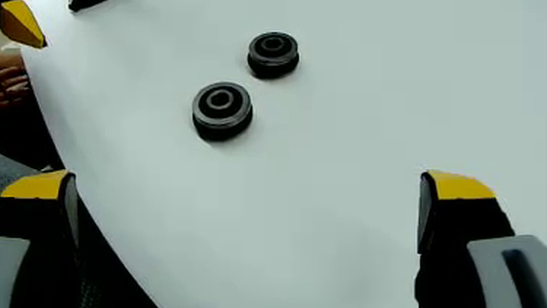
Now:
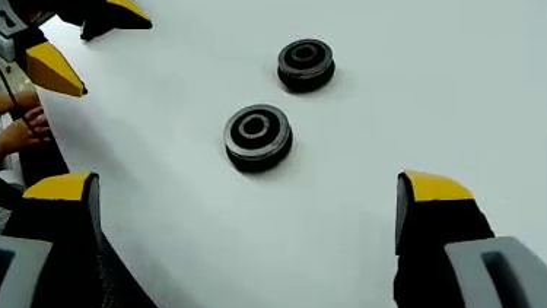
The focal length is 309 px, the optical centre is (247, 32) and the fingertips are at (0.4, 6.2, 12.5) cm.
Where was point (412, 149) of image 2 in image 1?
[373, 140]
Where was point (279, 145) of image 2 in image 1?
[240, 118]
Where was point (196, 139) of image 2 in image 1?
[165, 106]
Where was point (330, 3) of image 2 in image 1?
[304, 4]
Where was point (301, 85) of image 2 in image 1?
[267, 71]
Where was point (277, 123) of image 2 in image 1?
[241, 99]
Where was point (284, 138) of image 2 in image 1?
[245, 113]
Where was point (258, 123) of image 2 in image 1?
[224, 97]
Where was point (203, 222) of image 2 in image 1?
[166, 179]
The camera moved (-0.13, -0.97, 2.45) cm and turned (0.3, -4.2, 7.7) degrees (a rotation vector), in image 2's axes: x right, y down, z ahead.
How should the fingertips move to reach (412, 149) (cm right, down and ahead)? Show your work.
In image 1: (373, 140)
Lens distortion: too large to triangulate
Estimated depth ≈ 15.9 cm
Right of the camera ≈ 10.0 cm
Down from the camera ≈ 7.1 cm
Offset = (right, down, depth) - fingertips = (10.0, 7.1, 15.9) - (0.4, 6.2, 12.5) = (9.6, 0.9, 3.4) cm
Would closing now pinch that exact spot? no
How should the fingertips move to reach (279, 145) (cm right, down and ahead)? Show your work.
In image 1: (240, 118)
Lens distortion: too large to triangulate
Estimated depth ≈ 17.2 cm
Right of the camera ≈ 1.8 cm
Down from the camera ≈ 6.6 cm
Offset = (right, down, depth) - fingertips = (1.8, 6.6, 17.2) - (0.4, 6.2, 12.5) = (1.4, 0.4, 4.7) cm
Would closing now pinch that exact spot? no
